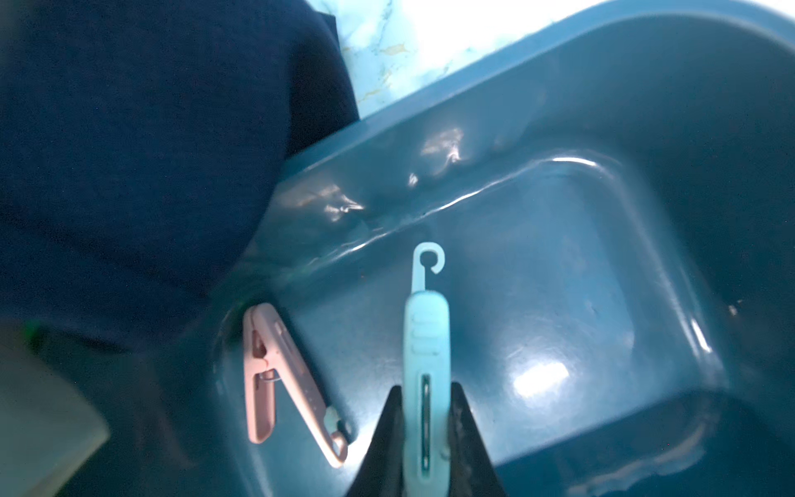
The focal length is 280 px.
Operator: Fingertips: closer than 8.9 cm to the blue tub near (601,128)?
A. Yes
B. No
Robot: B
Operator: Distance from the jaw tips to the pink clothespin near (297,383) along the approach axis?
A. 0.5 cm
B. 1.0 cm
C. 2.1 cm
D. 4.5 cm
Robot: C
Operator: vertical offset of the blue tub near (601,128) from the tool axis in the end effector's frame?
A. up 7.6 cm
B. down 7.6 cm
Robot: A
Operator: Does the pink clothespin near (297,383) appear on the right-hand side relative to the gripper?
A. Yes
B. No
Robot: B
